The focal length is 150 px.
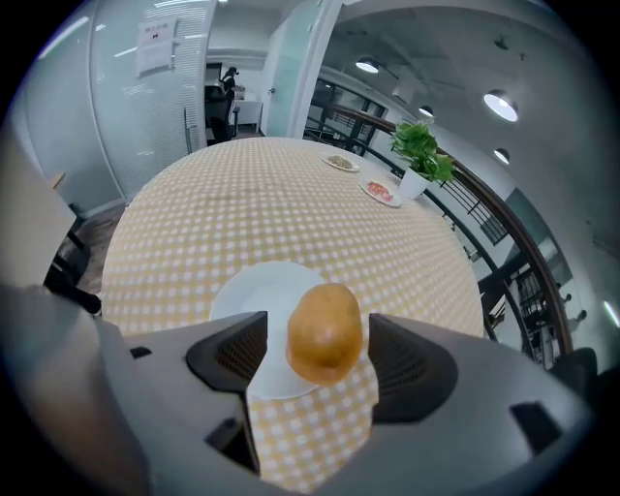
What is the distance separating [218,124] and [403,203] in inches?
76.95

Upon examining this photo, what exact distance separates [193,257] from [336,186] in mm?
366

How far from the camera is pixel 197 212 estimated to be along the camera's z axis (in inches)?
8.67

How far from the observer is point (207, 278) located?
16.3 cm

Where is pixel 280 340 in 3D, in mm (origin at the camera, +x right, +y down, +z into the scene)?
(-38, 107, 143)

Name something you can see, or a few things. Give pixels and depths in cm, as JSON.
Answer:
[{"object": "white plate", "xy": [257, 300], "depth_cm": 16.3}]

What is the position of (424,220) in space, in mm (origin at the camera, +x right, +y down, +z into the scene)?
(377, -82, 427)

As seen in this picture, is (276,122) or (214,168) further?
(276,122)

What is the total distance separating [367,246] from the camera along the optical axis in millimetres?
271

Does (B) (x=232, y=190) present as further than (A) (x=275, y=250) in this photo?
Yes

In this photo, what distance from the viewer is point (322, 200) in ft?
1.079

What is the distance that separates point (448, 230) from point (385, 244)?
41.9 cm

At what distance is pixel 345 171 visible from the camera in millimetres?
473

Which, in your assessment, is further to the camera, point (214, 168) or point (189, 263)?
point (214, 168)

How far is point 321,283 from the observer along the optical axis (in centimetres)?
19.6

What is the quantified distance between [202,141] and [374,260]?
176.8cm

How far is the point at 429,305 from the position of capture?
8.70 inches

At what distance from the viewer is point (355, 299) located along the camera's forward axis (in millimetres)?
134
